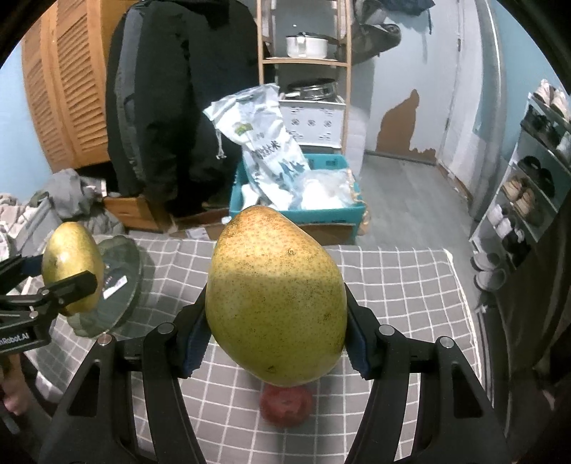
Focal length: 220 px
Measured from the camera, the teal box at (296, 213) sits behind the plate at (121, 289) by 16.4 centimetres.
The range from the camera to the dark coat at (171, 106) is 47.4 centimetres.
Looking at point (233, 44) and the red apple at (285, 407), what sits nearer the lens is the red apple at (285, 407).
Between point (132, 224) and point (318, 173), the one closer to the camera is point (318, 173).
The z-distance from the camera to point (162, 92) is 44.3 centimetres.
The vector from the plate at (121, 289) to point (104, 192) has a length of 80.0 centimetres.
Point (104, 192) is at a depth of 86.1 centimetres.
